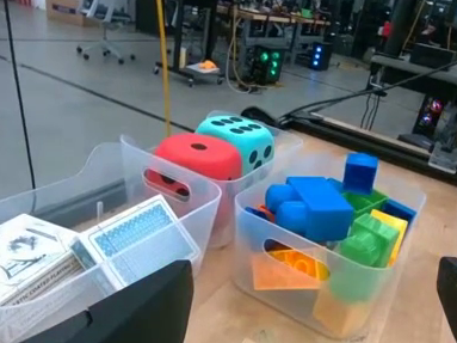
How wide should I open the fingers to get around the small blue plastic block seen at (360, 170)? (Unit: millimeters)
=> About 28 mm.
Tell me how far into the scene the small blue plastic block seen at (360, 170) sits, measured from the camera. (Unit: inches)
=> I'd say 14.7 in.
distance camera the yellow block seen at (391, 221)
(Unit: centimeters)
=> Roughly 33.8 cm from the viewpoint.
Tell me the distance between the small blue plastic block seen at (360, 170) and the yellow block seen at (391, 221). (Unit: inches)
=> Around 2.4 in.
